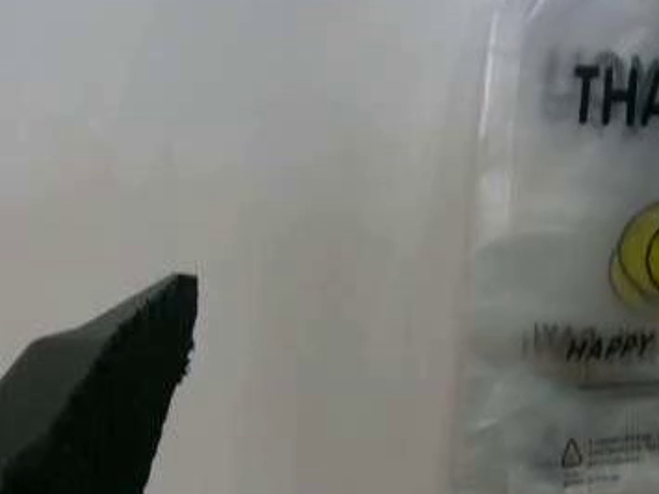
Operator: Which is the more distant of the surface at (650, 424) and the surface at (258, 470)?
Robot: The surface at (258, 470)
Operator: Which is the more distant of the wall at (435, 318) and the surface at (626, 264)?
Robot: The wall at (435, 318)
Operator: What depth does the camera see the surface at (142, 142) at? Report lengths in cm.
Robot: About 48.6 cm
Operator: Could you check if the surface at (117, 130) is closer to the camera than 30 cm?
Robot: No
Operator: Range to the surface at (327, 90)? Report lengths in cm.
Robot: About 46.8 cm
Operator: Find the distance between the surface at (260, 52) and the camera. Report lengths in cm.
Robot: About 46.7 cm
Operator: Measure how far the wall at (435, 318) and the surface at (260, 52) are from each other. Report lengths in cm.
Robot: About 20.9 cm
